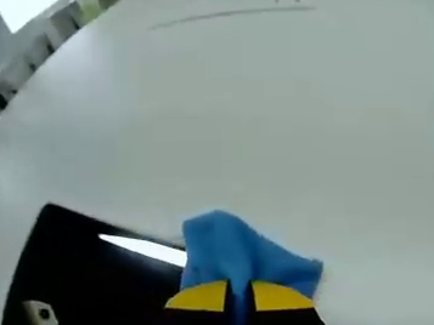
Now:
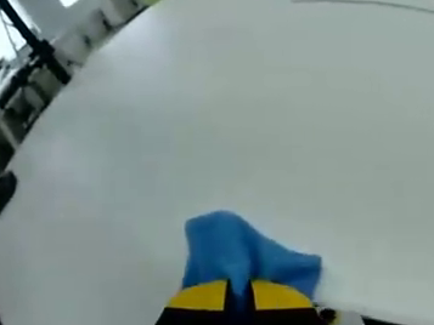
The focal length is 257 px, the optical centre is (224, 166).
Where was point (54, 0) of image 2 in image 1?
[2, 26]
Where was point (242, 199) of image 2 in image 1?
[66, 166]
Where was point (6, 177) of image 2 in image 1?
out of view
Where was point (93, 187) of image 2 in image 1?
[7, 176]
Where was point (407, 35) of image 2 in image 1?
[217, 37]
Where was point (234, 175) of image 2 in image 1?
[66, 154]
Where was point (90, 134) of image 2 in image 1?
[10, 144]
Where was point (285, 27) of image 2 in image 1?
[133, 51]
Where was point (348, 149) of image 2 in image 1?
[123, 128]
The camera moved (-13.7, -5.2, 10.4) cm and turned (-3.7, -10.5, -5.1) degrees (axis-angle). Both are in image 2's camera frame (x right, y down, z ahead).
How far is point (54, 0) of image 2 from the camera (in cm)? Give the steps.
Match in image 1: (2, 26)
Lens distortion: too large to triangulate
Depth by eye ≈ 245.2 cm
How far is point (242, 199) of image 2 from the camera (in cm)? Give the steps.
Match in image 1: (66, 166)
Lens distortion: too large to triangulate
Depth by eye ≈ 16.7 cm
